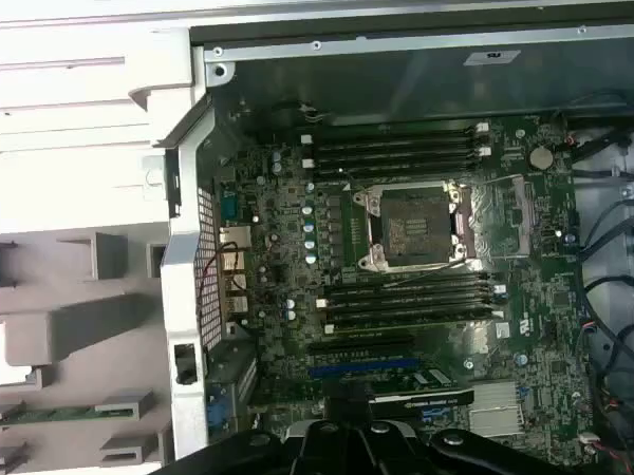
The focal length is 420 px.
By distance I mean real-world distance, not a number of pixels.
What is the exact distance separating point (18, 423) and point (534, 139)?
0.500 metres

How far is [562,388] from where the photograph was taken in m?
0.356

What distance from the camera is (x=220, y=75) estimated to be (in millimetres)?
216

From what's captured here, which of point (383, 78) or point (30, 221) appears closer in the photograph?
point (383, 78)

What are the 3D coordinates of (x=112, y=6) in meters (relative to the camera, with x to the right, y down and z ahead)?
(-0.188, -0.212, 0.384)

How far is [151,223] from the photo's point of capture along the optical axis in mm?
370

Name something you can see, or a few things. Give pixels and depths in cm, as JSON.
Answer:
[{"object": "socket", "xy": [412, 228], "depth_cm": 35.9}]

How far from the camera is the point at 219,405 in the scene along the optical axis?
9.32 inches

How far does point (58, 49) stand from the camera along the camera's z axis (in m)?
0.381

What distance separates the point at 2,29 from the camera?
1.253 feet

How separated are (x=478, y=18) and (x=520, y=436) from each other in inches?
13.02

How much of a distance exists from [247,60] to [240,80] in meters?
0.028

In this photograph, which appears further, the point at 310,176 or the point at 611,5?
the point at 310,176

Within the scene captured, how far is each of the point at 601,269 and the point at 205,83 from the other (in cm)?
37.0

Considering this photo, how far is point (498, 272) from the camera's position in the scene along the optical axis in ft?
1.181

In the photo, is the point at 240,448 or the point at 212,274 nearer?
the point at 240,448

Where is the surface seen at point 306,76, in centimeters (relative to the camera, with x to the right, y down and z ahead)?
(-0.6, -9.6, 24.8)

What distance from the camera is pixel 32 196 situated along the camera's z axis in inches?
14.77
